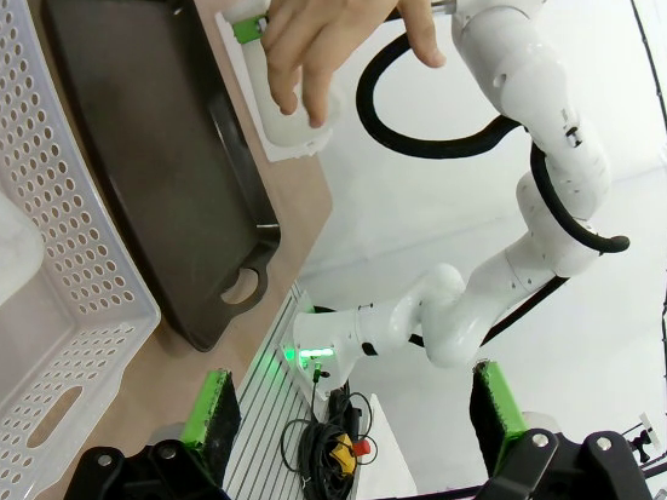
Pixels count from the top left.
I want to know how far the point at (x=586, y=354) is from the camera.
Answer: Around 194.5cm.
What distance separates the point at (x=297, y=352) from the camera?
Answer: Around 98.8cm.
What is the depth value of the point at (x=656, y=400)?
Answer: Around 202.0cm.
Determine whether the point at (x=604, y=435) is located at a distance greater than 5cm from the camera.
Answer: Yes.
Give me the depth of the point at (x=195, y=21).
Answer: Around 51.1cm.
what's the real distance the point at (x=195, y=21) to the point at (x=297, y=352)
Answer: Around 72.8cm.
